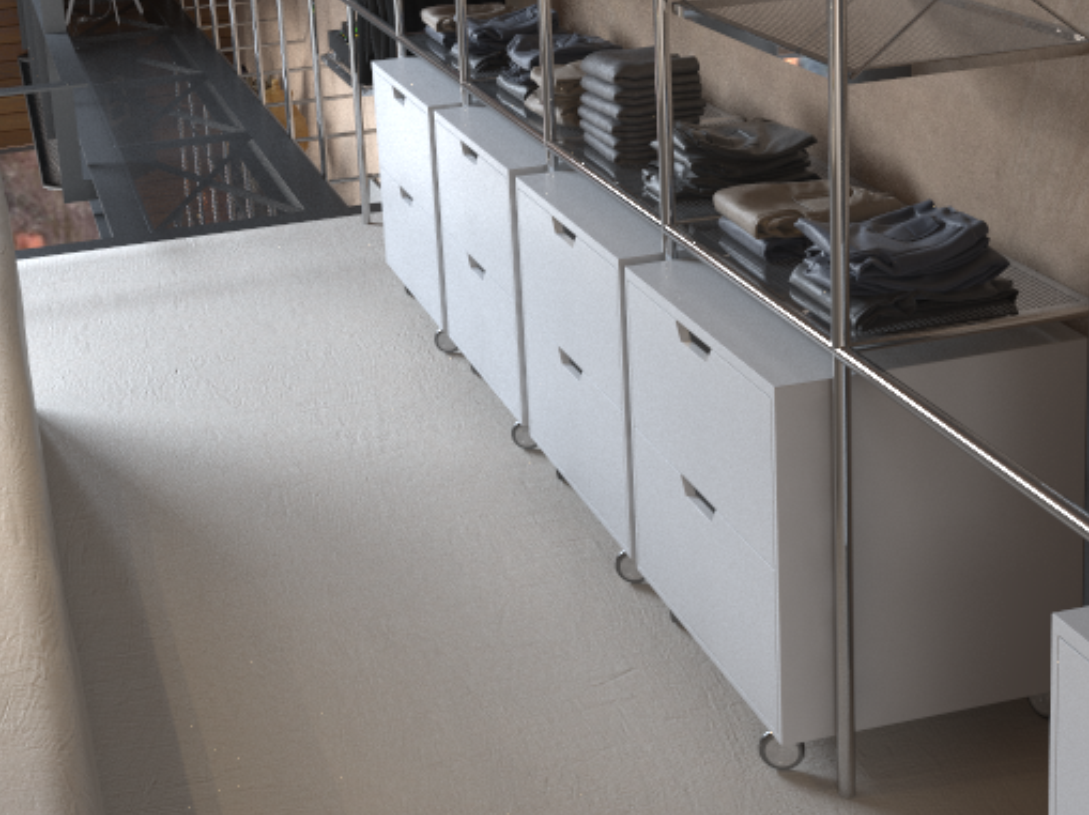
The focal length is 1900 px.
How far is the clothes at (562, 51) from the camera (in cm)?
371.7
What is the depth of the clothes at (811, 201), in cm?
267.2
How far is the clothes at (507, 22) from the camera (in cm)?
405.6
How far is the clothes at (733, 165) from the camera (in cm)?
300.1
